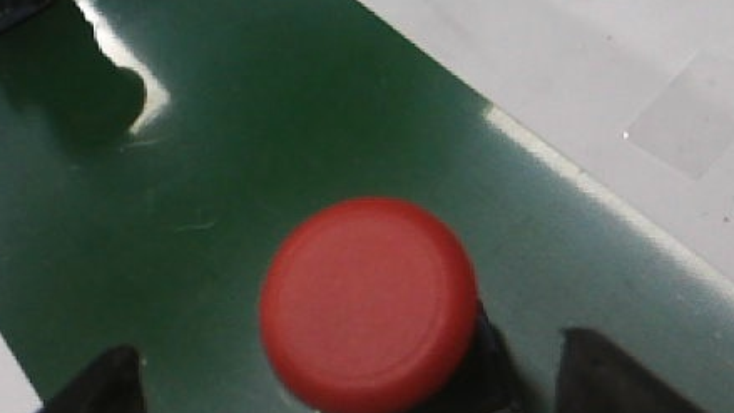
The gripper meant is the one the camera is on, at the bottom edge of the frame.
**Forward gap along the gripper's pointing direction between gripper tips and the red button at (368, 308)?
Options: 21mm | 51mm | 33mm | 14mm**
33mm

